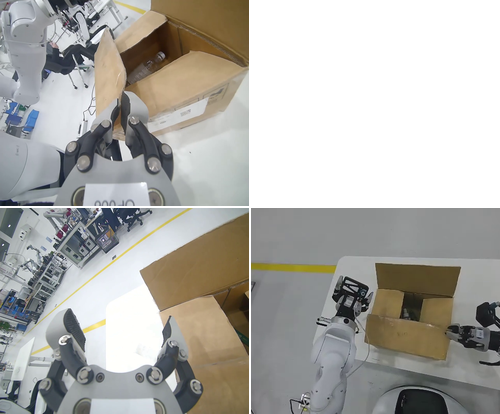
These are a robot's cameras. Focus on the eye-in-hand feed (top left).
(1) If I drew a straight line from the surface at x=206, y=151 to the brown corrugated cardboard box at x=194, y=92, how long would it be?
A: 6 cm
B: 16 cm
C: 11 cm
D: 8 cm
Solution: B
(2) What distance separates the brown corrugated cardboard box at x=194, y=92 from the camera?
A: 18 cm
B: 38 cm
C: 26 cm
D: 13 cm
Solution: D
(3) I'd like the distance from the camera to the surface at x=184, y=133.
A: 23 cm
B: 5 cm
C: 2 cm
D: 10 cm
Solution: A
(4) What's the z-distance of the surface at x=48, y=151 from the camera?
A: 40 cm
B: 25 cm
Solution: A
